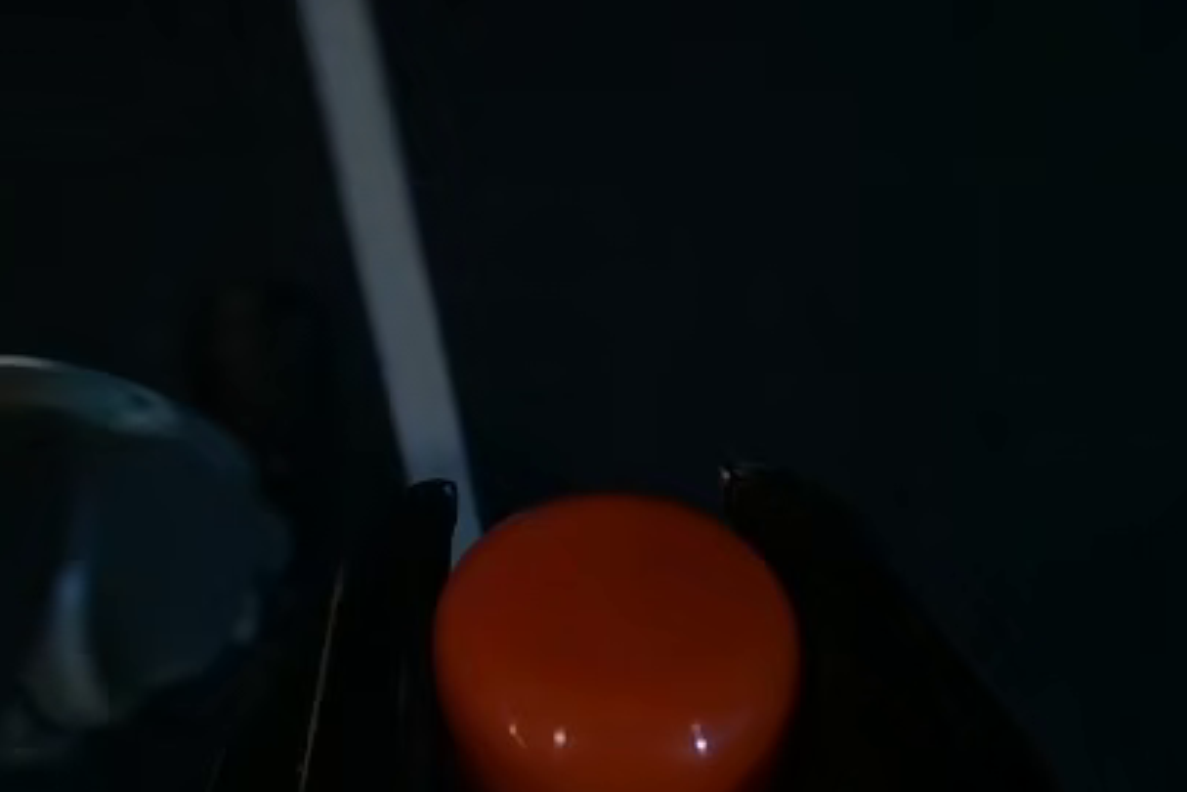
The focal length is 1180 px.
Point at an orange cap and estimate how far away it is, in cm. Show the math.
Pixel: (616, 635)
Edge pixels: (455, 740), (781, 740)
Apparent size = 781 − 455 = 326 px
True size ≈ 2.0 cm
Distance = focal length × true size ÷ apparent size = 1180 × 2.0 ÷ 326 = 7.2 cm
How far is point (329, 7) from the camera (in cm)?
60.3
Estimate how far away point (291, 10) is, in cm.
60.4
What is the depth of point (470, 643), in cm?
7.2
